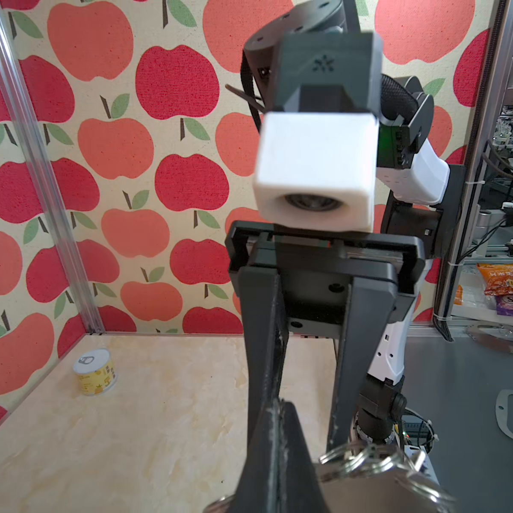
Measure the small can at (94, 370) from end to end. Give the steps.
Physical span ≈ 9.1 cm
Edge pixels: (88, 352), (101, 392)
Span in pixels = sqrt((101 - 88)^2 + (392 - 352)^2) = 42 px
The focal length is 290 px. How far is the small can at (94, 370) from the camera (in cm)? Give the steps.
Distance from the camera = focal length * physical span / span in pixels = 290 * 9.1 / 42 = 62.8 cm
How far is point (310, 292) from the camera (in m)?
0.157
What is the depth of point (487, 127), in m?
0.600
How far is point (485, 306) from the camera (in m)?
0.817
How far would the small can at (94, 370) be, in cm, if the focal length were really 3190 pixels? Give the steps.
Distance from the camera = focal length * physical span / span in pixels = 3190 * 9.1 / 42 = 691.2 cm
